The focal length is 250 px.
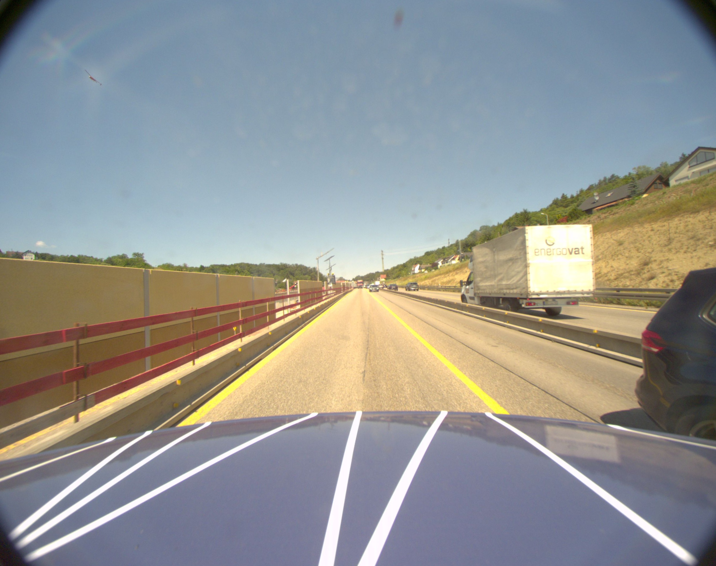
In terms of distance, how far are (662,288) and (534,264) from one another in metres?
6.97

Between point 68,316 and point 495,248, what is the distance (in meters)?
15.0

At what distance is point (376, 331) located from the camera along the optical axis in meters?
8.73

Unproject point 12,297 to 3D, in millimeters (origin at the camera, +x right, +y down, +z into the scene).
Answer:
(-8686, 283, 6297)

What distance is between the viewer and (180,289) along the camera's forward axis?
12.1 m

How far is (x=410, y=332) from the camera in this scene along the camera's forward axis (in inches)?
333

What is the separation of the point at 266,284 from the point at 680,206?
34280mm

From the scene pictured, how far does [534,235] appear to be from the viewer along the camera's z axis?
8262 mm

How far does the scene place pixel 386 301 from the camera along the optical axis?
21.9 m

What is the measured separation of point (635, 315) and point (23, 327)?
11888 millimetres

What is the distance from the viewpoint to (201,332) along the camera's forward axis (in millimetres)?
13411

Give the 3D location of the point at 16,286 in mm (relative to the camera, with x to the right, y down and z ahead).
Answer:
(-8698, 15, 6385)

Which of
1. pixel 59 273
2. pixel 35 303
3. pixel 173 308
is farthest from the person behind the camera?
pixel 173 308

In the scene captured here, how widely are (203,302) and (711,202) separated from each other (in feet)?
113

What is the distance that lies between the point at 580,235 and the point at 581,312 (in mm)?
6988

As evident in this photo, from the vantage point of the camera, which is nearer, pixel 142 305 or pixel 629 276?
pixel 142 305

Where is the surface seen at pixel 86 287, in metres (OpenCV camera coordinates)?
(-8.65, 0.06, 7.96)

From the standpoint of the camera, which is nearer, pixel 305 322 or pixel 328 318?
pixel 305 322

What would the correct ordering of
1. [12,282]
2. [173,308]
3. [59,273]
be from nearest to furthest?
1. [12,282]
2. [59,273]
3. [173,308]

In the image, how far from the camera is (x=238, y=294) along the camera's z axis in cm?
1760

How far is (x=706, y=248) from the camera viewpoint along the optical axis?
14.6m

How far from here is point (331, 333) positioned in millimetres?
8552

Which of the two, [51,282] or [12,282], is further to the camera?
[51,282]
